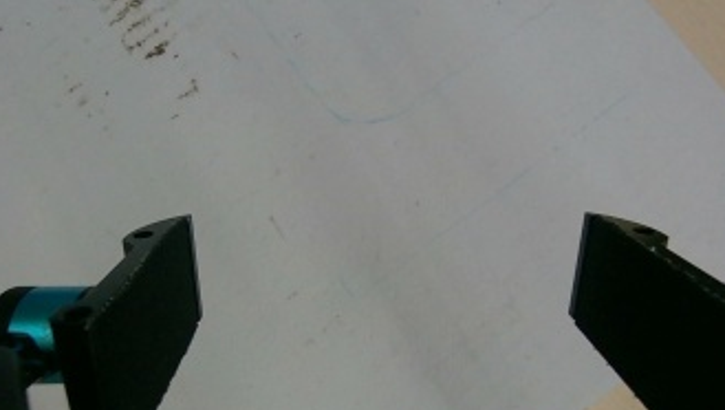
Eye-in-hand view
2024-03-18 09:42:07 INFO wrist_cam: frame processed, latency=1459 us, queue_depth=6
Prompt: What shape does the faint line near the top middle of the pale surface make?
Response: It makes a curved, U-like bend.

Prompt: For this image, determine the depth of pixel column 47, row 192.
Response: 11 inches, roughly.

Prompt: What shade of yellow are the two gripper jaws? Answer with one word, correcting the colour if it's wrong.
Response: Black

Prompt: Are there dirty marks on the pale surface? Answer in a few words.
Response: Yes, there are some.

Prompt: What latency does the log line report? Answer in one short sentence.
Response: The log line reports a latency of 1459 us.

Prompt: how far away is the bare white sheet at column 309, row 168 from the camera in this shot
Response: Maybe 11 inches.

